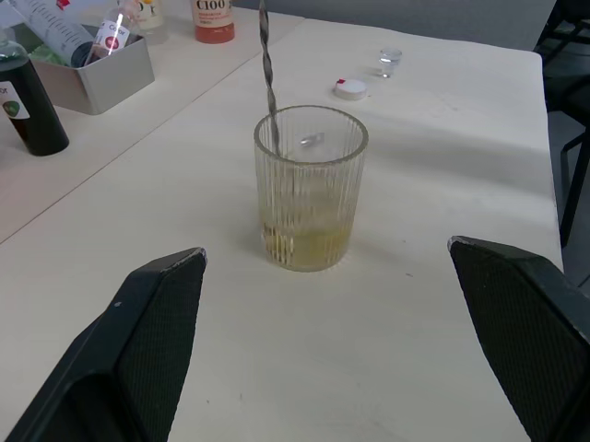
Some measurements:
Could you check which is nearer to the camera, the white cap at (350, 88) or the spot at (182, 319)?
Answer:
Should be the spot at (182, 319).
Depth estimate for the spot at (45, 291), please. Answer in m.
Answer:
Roughly 0.241 m from the viewpoint.
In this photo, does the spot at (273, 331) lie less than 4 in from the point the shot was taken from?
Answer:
Nope.
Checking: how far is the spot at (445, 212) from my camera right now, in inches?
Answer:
11.8 in from the camera.
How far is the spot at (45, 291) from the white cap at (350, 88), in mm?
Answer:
Best guess: 374 mm.
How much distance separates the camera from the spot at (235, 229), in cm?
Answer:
That's 28.5 cm.
